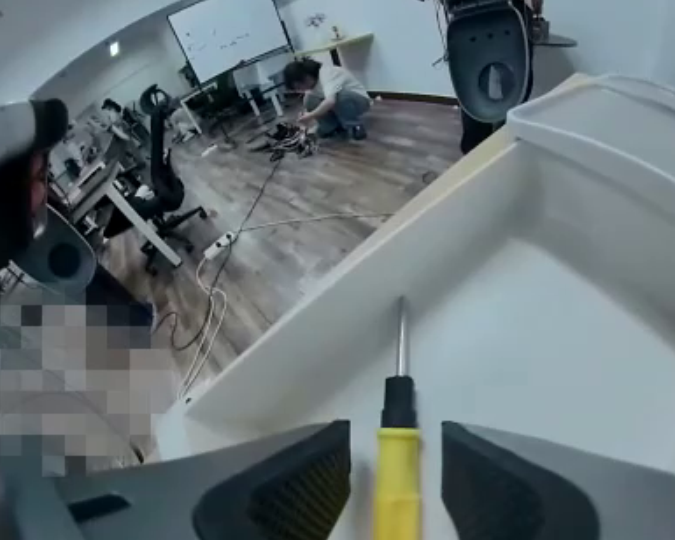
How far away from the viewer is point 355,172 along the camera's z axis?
1.764m

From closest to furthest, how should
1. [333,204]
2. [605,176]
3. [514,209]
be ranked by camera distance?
[605,176], [514,209], [333,204]

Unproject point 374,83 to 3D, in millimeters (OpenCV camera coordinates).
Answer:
(327, -2086, 2628)

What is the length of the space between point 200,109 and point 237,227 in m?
4.176

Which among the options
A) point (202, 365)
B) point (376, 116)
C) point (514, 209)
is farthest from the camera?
point (376, 116)

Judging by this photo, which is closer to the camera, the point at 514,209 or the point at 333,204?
the point at 514,209

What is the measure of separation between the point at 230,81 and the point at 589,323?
4.838 metres

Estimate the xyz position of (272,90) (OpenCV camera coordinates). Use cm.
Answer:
(-90.1, -228.9, 311.8)

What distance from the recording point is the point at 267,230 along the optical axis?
1650 millimetres

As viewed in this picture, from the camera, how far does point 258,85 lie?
10.246ft

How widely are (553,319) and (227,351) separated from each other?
4.221 ft

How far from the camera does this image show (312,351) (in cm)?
12.7

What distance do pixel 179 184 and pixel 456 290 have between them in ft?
7.006

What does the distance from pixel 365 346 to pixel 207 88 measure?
5.584 meters

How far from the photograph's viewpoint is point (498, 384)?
104 mm

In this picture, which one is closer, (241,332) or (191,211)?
(241,332)

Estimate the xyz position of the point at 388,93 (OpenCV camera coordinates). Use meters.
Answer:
(0.479, -1.937, 2.592)

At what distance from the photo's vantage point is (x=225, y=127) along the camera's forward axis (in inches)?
156.13

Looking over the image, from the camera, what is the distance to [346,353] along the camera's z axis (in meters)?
0.136

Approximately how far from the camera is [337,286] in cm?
11.7

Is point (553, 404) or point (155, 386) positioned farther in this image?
point (155, 386)

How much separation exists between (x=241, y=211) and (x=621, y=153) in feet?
6.821

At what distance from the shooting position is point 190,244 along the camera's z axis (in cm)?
182.6
